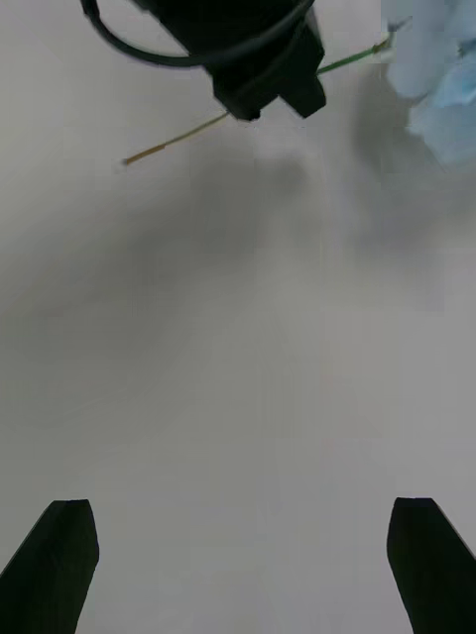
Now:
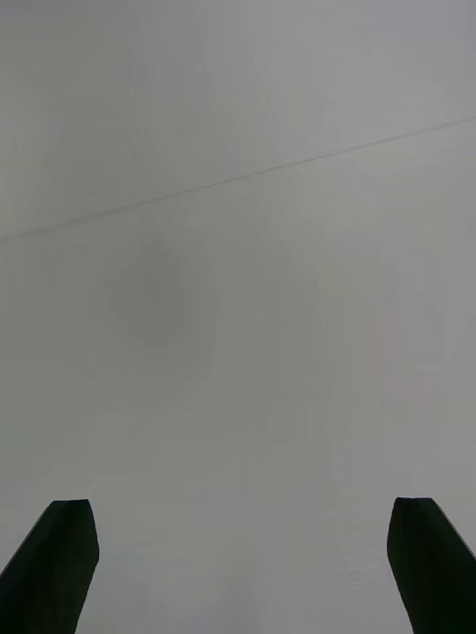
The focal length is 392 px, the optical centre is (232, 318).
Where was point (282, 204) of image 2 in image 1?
[273, 278]
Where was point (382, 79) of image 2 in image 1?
[357, 166]
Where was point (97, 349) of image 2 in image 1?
[104, 417]
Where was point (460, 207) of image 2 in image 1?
[435, 277]
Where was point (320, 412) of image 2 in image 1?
[317, 475]
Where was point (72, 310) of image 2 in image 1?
[81, 381]
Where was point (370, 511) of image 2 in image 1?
[370, 575]
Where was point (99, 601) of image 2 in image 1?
out of view
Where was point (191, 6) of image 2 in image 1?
[188, 108]
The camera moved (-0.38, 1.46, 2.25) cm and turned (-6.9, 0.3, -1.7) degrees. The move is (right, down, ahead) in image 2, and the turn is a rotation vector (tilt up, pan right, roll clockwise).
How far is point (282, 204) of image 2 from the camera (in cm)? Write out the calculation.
Match in image 1: (273, 278)
Lens distortion: small
Corrected for the turn = (273, 278) rotated by (6.9, -0.3, 1.7) degrees = (274, 231)
Disparity in y = 231 - 204 = 27 px
Pixels from centre = 231 - 318 = -87 px
Depth = (focal length × move down - pixels from centre × move ahead) / disparity = (392 × 1.46 - (-87) × 2.25) / 27 = (572.32 - (-195.75)) / 27 = 768.07 / 27 = 28.4 cm
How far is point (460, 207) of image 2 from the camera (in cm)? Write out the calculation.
Match in image 1: (435, 277)
Lens distortion: small
Corrected for the turn = (435, 277) rotated by (6.9, -0.3, 1.7) degrees = (438, 235)
Disparity in y = 235 - 207 = 28 px
Pixels from centre = 235 - 318 = -83 px
Depth = (focal length × move down - pixels from centre × move ahead) / disparity = (392 × 1.46 - (-83) × 2.25) / 28 = (572.32 - (-186.75)) / 28 = 759.07 / 28 = 27.1 cm
